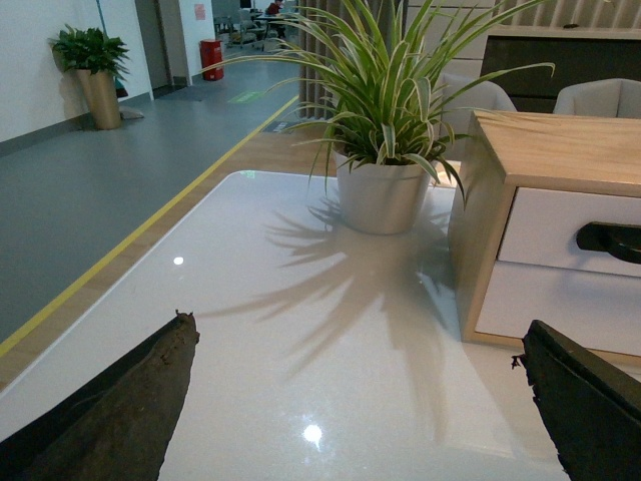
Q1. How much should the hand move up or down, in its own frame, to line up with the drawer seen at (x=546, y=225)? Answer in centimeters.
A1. down: 9.6 centimeters

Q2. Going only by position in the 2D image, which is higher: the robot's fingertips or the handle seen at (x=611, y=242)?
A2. the handle seen at (x=611, y=242)

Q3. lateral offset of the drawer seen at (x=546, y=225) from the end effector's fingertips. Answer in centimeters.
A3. right: 19.8 centimeters

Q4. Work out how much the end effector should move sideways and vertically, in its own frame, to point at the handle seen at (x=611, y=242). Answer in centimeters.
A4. right: 24.2 centimeters; down: 9.8 centimeters

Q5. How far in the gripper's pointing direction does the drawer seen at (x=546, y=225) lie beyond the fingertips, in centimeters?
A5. approximately 24.5 centimeters

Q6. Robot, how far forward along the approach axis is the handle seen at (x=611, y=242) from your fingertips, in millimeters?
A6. approximately 219 millimeters

